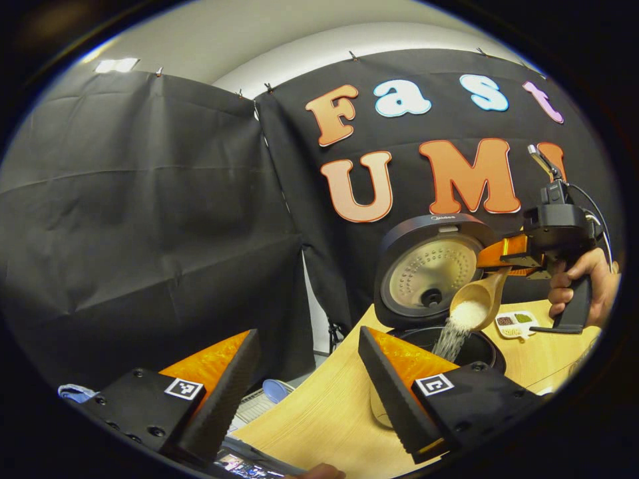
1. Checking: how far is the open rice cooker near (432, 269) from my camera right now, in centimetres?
Close to 34.2 centimetres.
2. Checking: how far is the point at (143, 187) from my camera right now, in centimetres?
Close to 45.0 centimetres.
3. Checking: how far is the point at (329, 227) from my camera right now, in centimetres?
Close to 110.0 centimetres.
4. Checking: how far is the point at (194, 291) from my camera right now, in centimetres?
Close to 56.3 centimetres.
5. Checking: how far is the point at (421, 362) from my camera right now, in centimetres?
Close to 8.6 centimetres.
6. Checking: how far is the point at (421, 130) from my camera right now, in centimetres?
Close to 65.8 centimetres.
